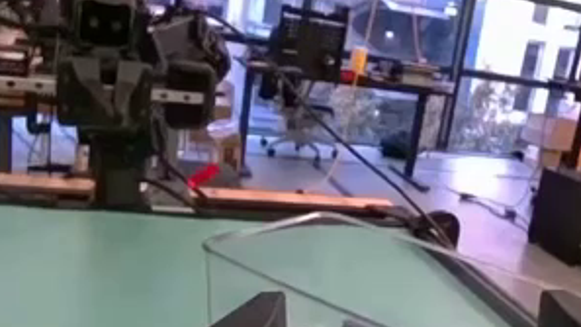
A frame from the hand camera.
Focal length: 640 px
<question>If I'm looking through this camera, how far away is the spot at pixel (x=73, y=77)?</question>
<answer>21.0 in</answer>
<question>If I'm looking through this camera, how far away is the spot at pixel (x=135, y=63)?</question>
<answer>22.0 in</answer>
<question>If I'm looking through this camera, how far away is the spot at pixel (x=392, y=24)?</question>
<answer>190.2 in</answer>
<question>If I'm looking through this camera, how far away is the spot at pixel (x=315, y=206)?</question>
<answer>33.4 in</answer>
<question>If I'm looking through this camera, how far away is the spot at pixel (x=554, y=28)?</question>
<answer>196.6 in</answer>
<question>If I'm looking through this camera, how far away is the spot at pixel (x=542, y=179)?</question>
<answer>137.7 in</answer>
